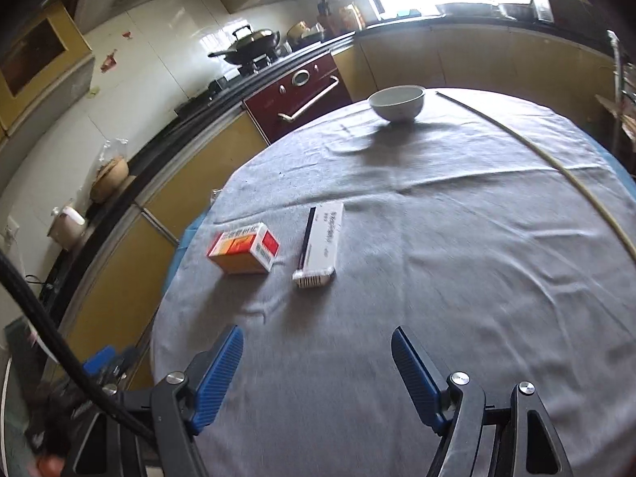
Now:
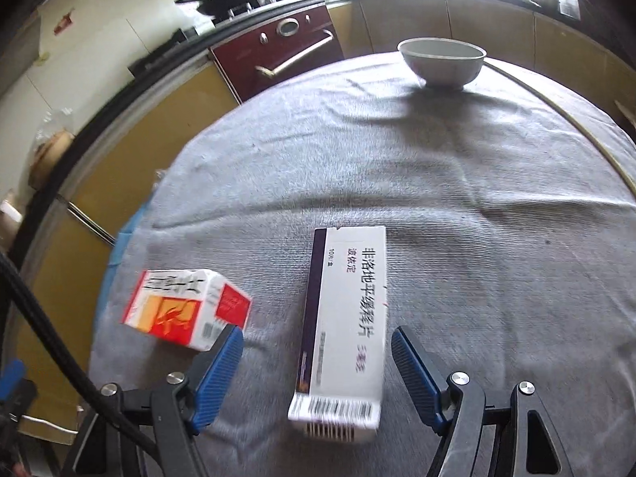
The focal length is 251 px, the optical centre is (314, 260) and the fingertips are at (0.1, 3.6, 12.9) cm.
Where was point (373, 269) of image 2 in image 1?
[334, 219]
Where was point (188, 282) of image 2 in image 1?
[249, 229]
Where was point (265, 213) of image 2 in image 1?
[287, 207]
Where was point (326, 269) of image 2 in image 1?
[313, 223]
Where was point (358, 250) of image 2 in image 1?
[329, 213]
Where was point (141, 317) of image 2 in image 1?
[220, 250]
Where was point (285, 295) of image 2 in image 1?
[296, 240]
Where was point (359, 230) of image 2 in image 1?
[330, 205]
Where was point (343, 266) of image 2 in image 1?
[321, 220]
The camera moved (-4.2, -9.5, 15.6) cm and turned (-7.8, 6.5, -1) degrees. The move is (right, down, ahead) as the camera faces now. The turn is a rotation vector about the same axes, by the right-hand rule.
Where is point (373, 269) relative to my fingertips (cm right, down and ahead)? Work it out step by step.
Same point in image 1: (334, 219)
Lens distortion: small
Without the rotation = (334, 219) rotated by (7.8, -6.5, 1) degrees = (307, 183)
Shift in y = 183 − 269 = -86 px
Pixels from centre = 183 − 260 = -77 px
Depth = (focal length × move down − pixels from centre × move ahead) / shift = (251 × (-9.5) − (-77) × 15.6) / (-86) = (-2384.5 − (-1201.2)) / (-86) = -1183.3 / (-86) = 13.8 cm
Right of the camera = (x − centre x) × depth / focal length = (373 − 314) × 13.8 / 251 = 3.2 cm
Down from the camera = (y − centre y) × depth / focal length = (269 − 260) × 13.8 / 251 = 0.5 cm
Offset = (right, down, depth) − fingertips = (3.2, 0.5, 13.8) − (0.1, 3.6, 12.9) = (3.1, -3.1, 0.9) cm
Would the fingertips close on that exact spot? no
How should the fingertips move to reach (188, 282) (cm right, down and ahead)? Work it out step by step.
Same point in image 1: (249, 229)
Lens distortion: small
Without the rotation = (249, 229) rotated by (7.8, -6.5, 1) degrees = (216, 190)
Shift in y = 190 − 282 = -92 px
Pixels from centre = 190 − 260 = -70 px
Depth = (focal length × move down − pixels from centre × move ahead) / shift = (251 × (-9.5) − (-70) × 15.6) / (-92) = (-2384.5 − (-1092)) / (-92) = -1292.5 / (-92) = 14.0 cm
Right of the camera ≈ -7.8 cm
Down from the camera ≈ 1.4 cm
Offset = (right, down, depth) − fingertips = (-7.8, 1.4, 14.0) − (0.1, 3.6, 12.9) = (-7.9, -2.2, 1.1) cm
Would the fingertips close on that exact spot? no
